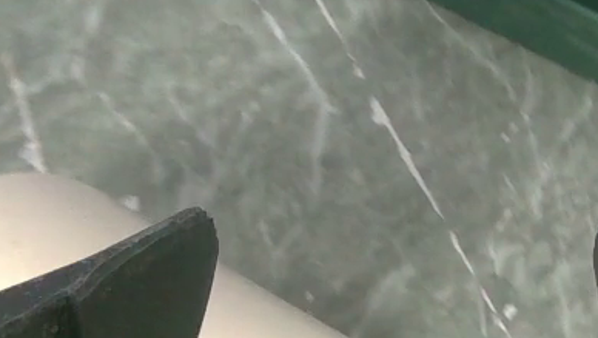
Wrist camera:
Input: Using depth, how far is the surface at (201,5) from the surface at (318,260) in inches? Reply in plain English.
Output: They're about 8.6 inches apart.
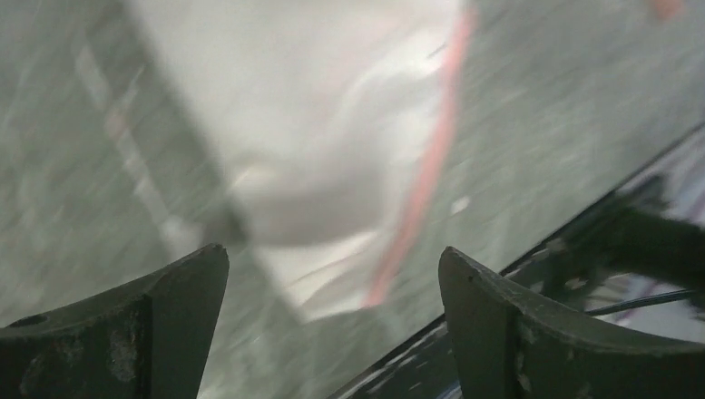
Input: Using depth, how far is the surface at (503,111) from the surface at (279,86) in inches? Reply in plain English.
Output: They're about 6.6 inches apart.
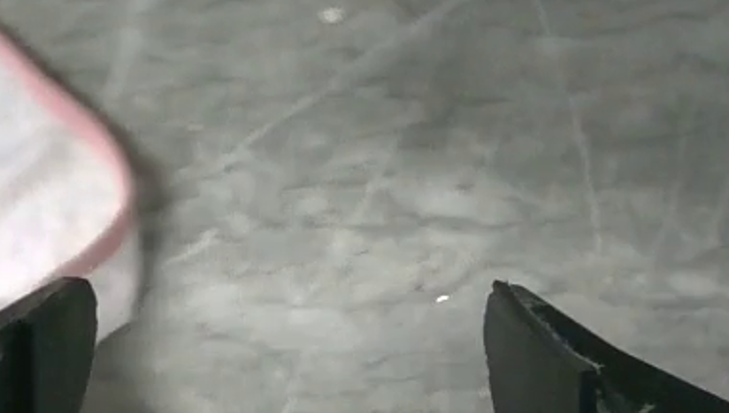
Input: Using depth, how far is the surface at (651,227) from the surface at (123,296) in inches? Reply in plain English.
Output: They're about 5.6 inches apart.
